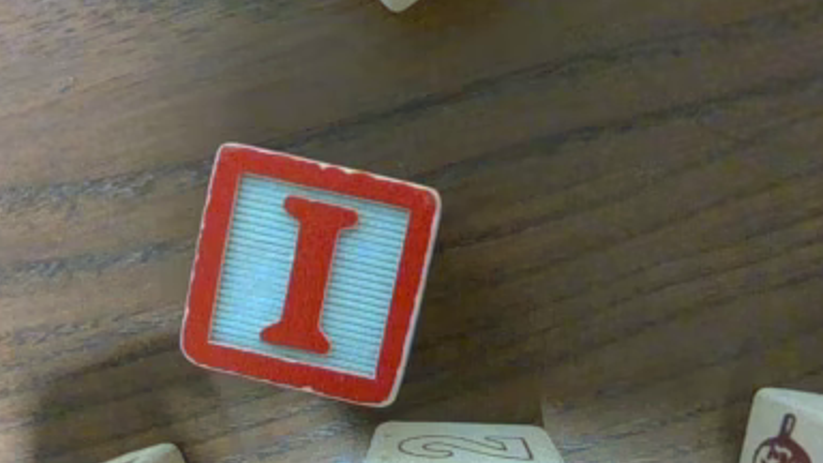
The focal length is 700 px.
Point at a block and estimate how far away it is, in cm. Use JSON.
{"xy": [320, 230], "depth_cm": 9.0}
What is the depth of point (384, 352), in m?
0.092
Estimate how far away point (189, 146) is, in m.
0.121
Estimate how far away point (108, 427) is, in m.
0.126
